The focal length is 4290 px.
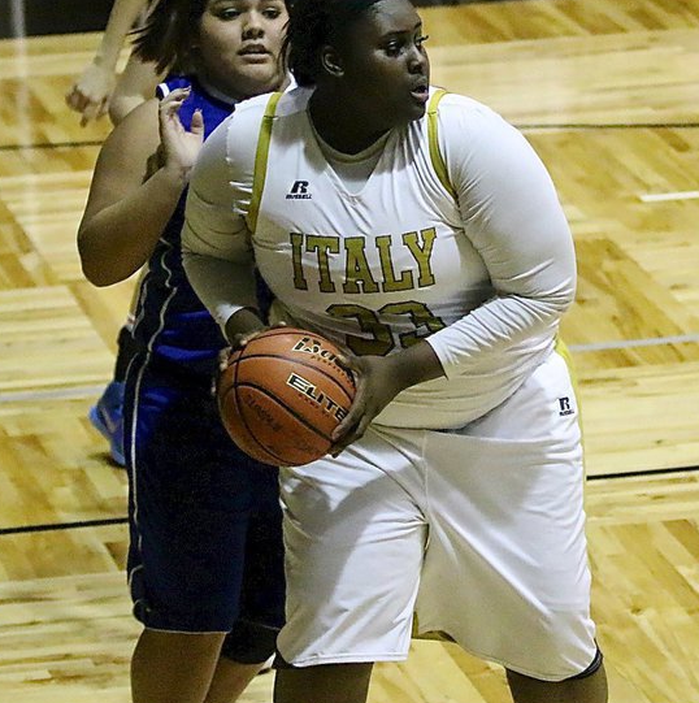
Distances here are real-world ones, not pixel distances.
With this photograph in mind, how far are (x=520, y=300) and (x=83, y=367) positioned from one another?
513cm

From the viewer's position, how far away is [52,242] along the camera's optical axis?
11920 millimetres

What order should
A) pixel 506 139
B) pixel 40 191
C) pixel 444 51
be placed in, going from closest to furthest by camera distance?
pixel 506 139, pixel 40 191, pixel 444 51

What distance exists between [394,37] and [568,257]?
371 mm

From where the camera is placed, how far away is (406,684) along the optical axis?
7.41 meters

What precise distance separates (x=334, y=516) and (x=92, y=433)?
4170 mm

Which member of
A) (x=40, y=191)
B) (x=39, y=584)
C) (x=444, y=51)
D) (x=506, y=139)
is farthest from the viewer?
(x=444, y=51)

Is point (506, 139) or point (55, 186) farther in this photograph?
point (55, 186)

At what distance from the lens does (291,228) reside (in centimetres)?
532

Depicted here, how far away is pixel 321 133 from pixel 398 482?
0.48 meters

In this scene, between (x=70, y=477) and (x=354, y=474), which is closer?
(x=354, y=474)

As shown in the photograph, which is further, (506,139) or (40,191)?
(40,191)

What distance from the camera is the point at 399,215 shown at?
17.1 ft

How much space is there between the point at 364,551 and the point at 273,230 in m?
0.43

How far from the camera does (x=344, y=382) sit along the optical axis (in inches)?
206

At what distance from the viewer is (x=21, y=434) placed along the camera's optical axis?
31.7ft

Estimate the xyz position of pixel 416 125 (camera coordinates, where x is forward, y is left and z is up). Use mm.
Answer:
(5274, -82, 278)

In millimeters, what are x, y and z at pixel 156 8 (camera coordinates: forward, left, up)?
(5878, 264, 470)

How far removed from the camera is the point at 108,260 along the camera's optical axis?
5.71 metres

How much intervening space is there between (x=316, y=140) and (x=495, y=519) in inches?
22.1

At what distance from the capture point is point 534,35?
51.3ft

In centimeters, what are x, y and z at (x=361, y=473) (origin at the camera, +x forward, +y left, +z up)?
(551, -2, -16)

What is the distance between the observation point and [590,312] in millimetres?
10794
